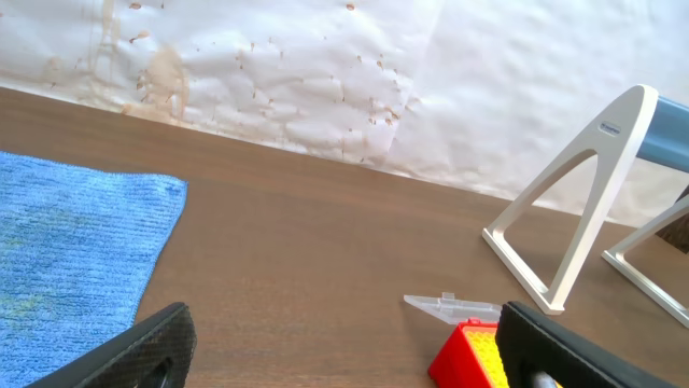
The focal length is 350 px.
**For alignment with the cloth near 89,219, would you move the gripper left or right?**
The cloth near 89,219? left.

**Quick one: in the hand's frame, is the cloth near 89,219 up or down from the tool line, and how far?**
It's 9.4 centimeters down.

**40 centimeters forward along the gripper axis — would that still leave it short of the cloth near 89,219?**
nope

